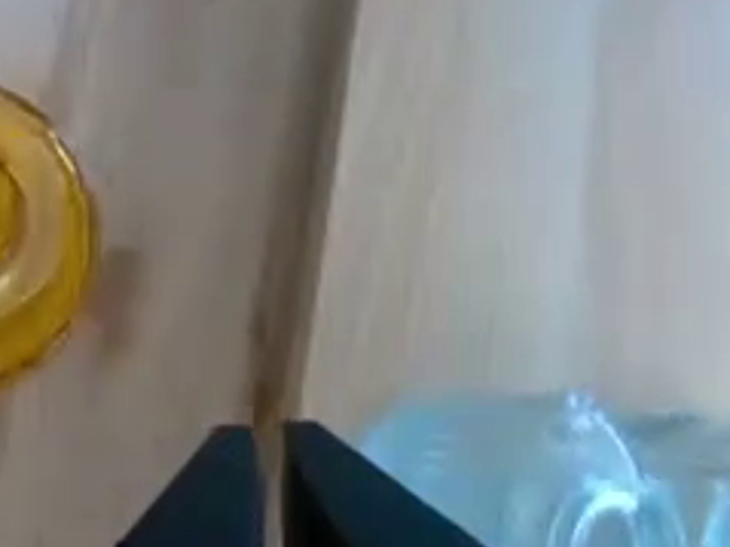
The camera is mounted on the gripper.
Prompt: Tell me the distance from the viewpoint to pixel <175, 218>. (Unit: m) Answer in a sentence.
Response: In camera coordinates, pixel <175, 218> has a depth of 0.311 m.

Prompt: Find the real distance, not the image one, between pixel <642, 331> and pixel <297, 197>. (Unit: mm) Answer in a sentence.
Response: As the crow flies, pixel <642, 331> to pixel <297, 197> is 118 mm.

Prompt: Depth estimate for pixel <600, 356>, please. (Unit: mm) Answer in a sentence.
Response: The depth of pixel <600, 356> is 330 mm.

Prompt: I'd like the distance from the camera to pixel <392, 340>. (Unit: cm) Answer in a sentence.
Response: The camera is separated from pixel <392, 340> by 29.2 cm.

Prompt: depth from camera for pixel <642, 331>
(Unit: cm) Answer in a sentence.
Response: The estimated depth of pixel <642, 331> from the camera is 33.9 cm.

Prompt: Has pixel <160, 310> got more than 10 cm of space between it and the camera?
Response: yep

